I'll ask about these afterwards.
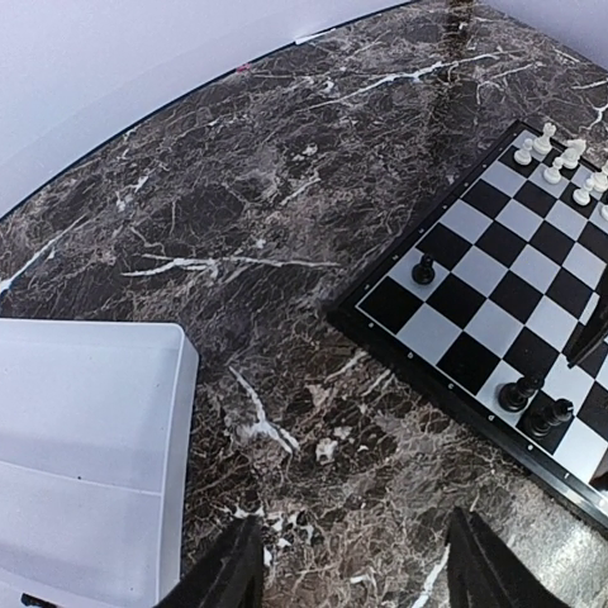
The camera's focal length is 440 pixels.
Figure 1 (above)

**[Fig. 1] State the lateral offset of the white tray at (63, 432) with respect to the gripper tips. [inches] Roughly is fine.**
My estimate is 8 inches to the left.

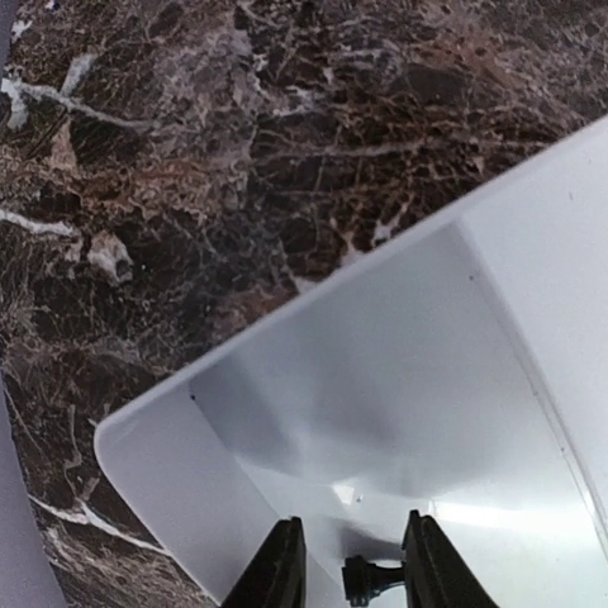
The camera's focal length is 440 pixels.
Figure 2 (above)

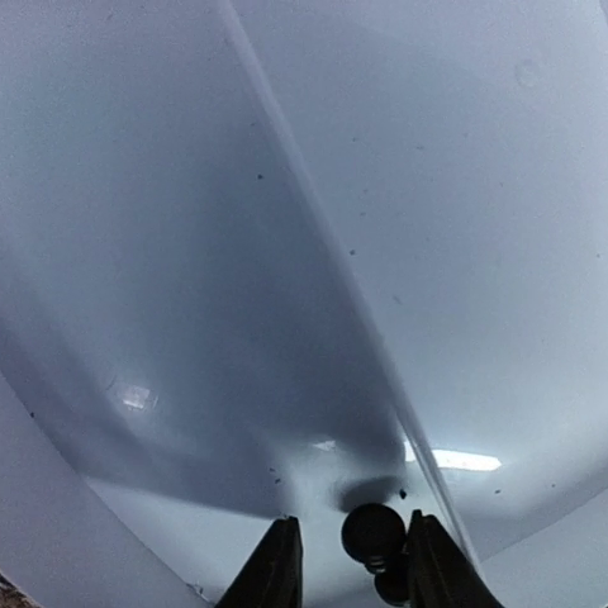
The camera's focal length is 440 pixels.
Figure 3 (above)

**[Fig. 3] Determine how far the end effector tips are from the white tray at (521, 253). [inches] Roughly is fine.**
That's about 3 inches.

